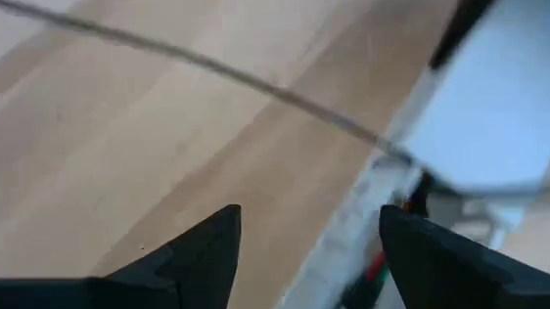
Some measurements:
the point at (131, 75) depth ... 0.167 m
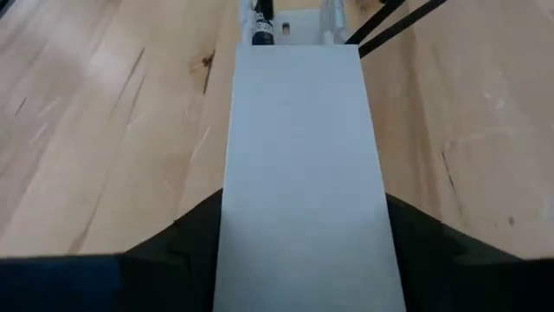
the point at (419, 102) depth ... 0.149 m
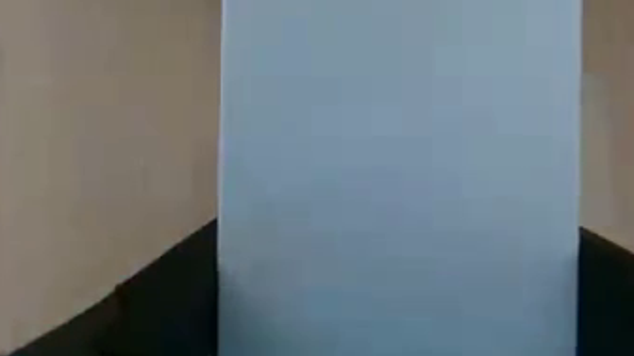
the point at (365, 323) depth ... 0.079 m
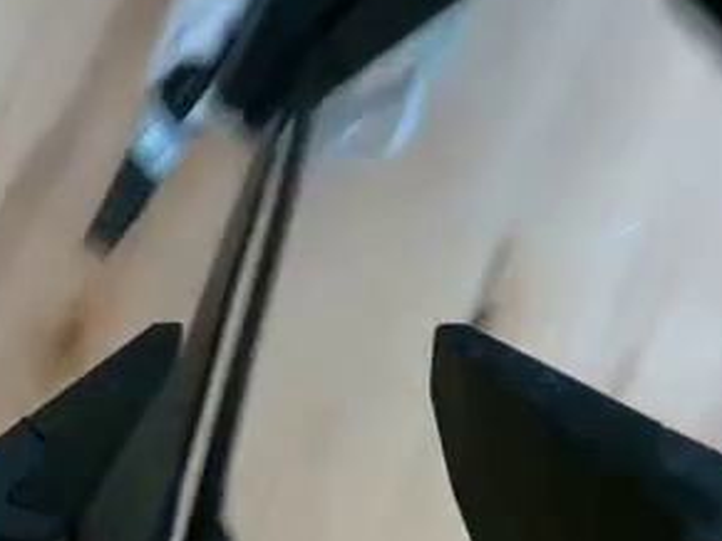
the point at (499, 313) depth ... 0.267 m
